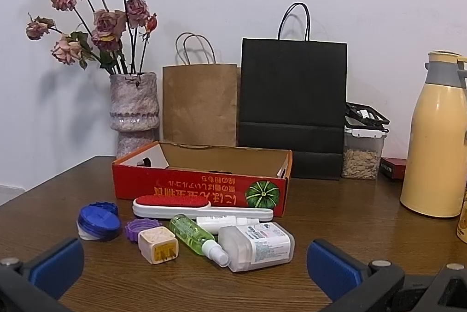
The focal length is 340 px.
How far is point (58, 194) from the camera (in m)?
0.69
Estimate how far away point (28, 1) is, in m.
0.98
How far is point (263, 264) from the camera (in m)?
0.41
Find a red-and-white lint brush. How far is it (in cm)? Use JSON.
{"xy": [200, 206], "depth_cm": 56.9}
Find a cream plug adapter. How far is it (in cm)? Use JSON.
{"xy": [158, 244], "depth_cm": 42.7}
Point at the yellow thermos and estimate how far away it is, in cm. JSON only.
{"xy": [437, 135], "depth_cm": 52.0}
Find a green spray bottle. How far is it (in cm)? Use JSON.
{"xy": [198, 237], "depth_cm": 45.7}
